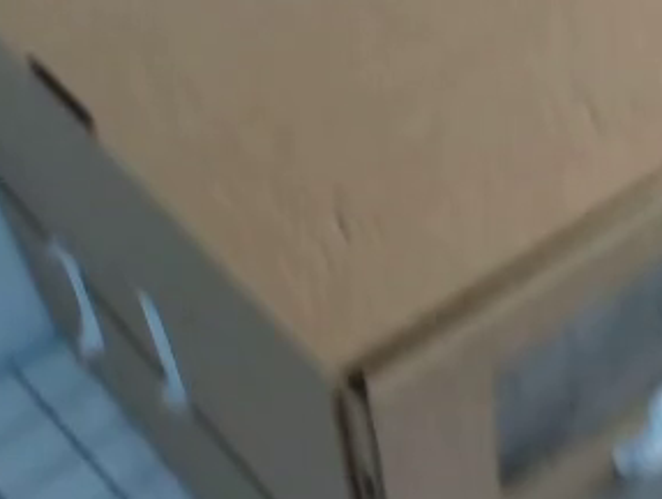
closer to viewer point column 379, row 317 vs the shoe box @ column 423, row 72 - Point column 379, row 317.
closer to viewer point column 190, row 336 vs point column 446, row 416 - Point column 446, row 416.
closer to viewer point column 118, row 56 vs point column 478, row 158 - Point column 478, row 158.
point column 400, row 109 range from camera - 47.9 centimeters.
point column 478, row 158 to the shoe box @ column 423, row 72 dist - 5.0 centimeters.
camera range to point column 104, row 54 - 52.8 centimeters.
